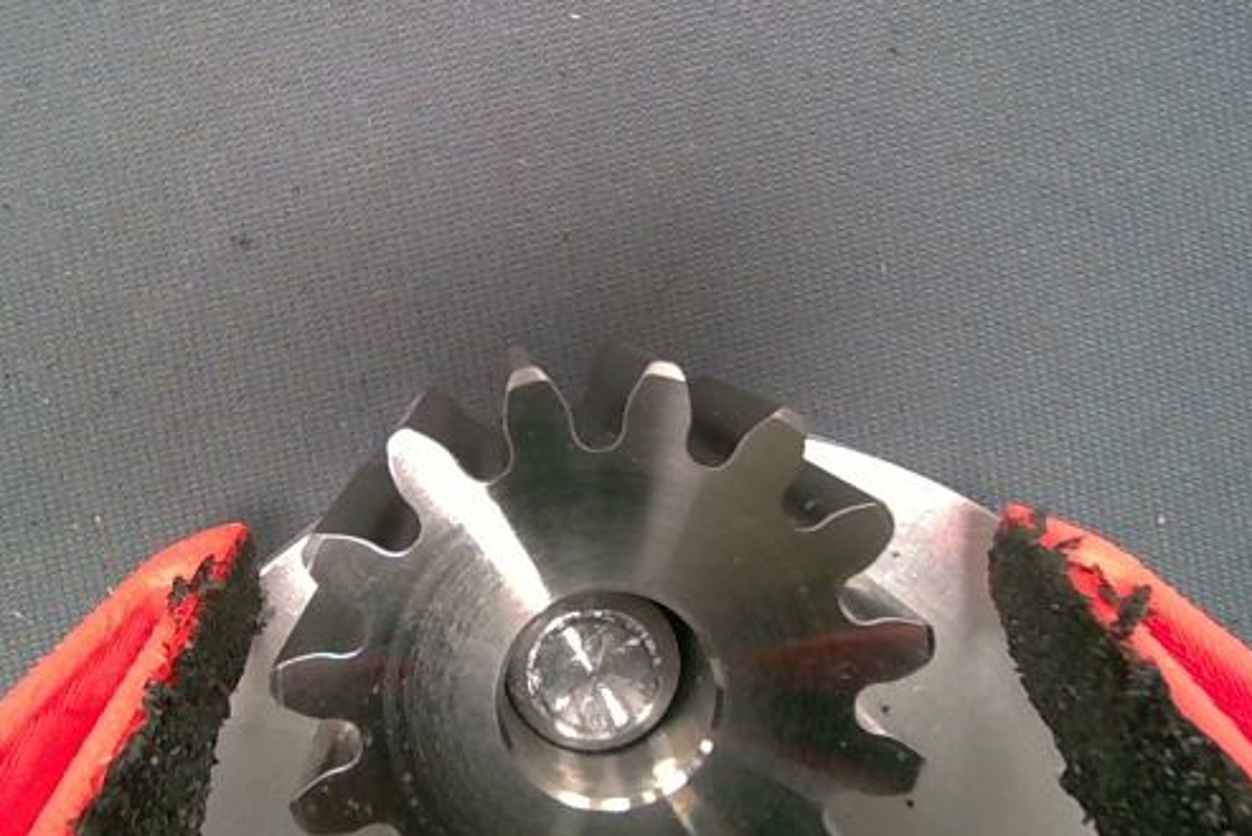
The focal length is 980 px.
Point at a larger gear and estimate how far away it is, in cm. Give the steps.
Pixel: (595, 679)
Opposite edges: (290, 635), (930, 635)
Size in pixels = 930 − 290 = 640 px
True size ≈ 4.9 cm
Distance from the camera = focal length × true size ÷ size in pixels = 980 × 4.9 ÷ 640 = 7.5 cm
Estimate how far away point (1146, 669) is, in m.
0.073
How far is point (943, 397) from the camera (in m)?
0.111
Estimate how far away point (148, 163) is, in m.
0.108
